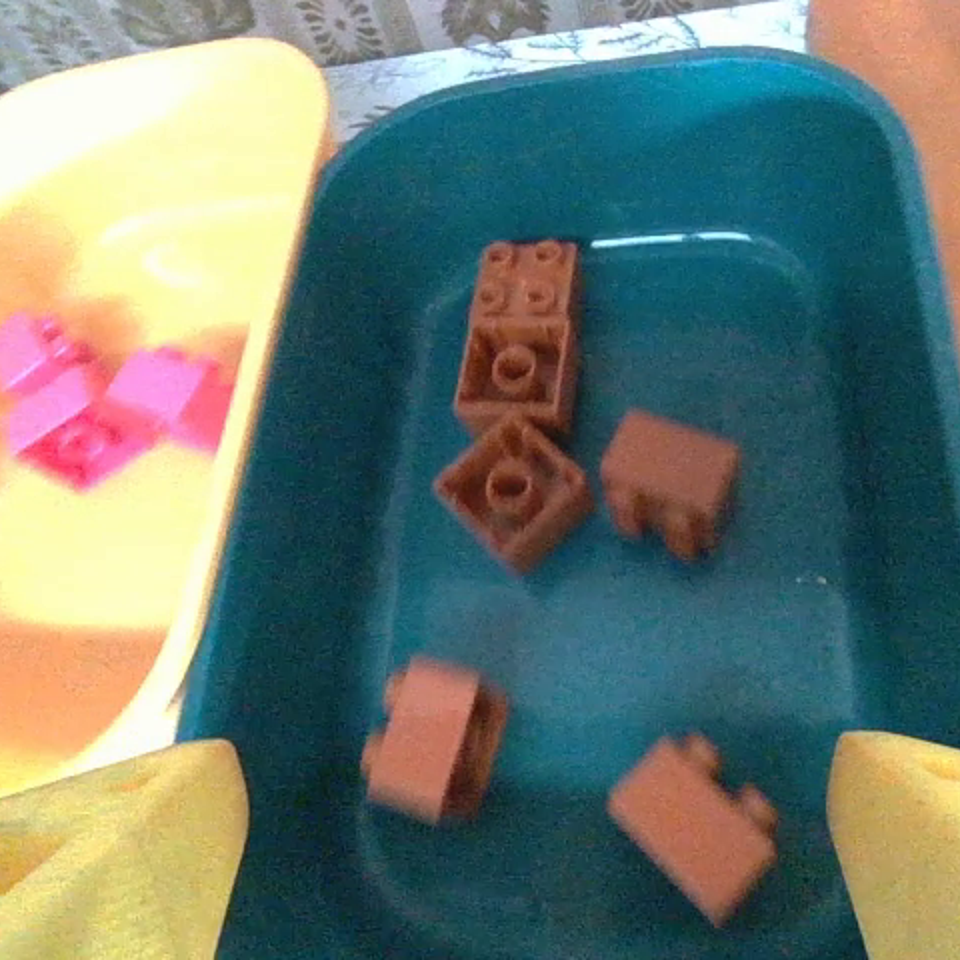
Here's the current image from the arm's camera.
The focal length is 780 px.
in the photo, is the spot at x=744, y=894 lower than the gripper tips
yes
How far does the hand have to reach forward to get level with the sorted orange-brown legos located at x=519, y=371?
about 16.4 cm
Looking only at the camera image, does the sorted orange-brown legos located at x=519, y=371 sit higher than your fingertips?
yes
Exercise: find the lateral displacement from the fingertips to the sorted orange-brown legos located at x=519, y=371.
left by 0.3 cm
